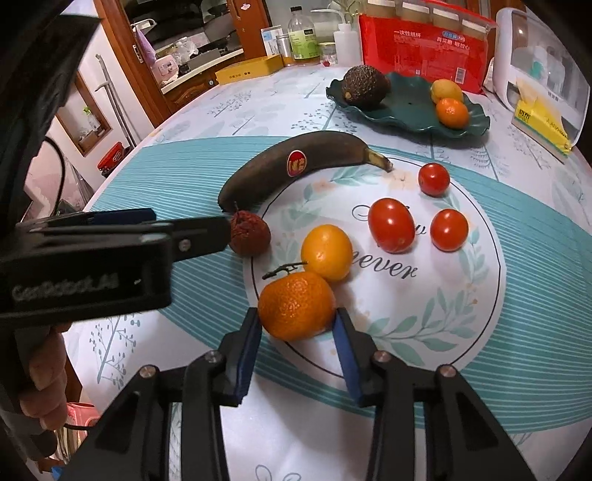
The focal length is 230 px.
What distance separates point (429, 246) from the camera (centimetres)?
Roughly 13.9 cm.

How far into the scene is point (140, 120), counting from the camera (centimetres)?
Approximately 97.8 cm.

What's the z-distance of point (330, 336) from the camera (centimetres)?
It's 12.4 cm away.

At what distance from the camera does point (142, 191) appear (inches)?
Roughly 10.2 in.

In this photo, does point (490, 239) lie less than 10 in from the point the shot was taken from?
yes

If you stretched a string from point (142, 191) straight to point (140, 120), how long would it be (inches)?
roughly 51.1 in

